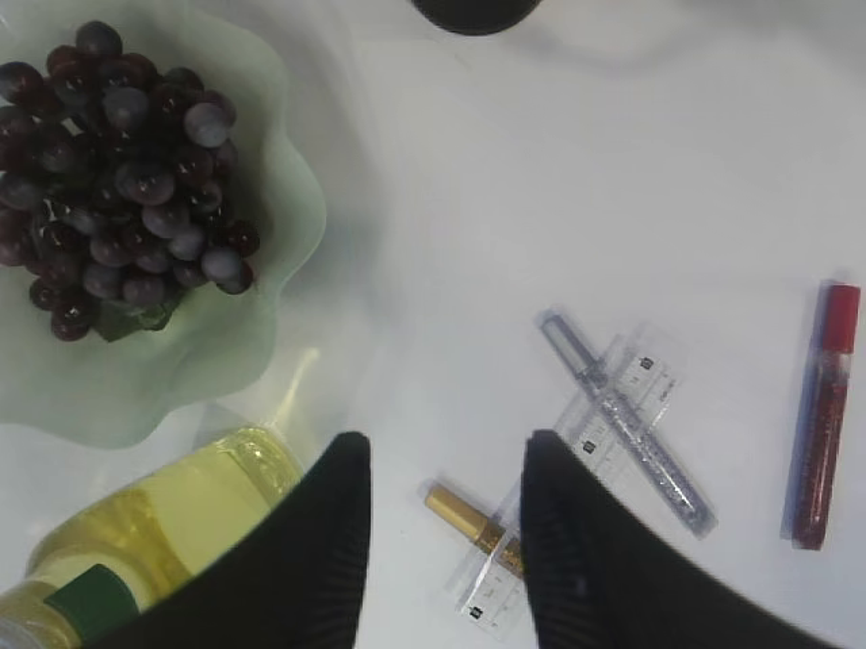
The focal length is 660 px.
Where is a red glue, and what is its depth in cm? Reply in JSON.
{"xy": [820, 414], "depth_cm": 32.3}
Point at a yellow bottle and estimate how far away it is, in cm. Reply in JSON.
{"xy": [163, 521], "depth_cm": 23.6}
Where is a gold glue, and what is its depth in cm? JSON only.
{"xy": [474, 521], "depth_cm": 33.8}
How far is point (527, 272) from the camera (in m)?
0.345
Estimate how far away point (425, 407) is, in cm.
34.9
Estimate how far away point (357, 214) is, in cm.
35.4
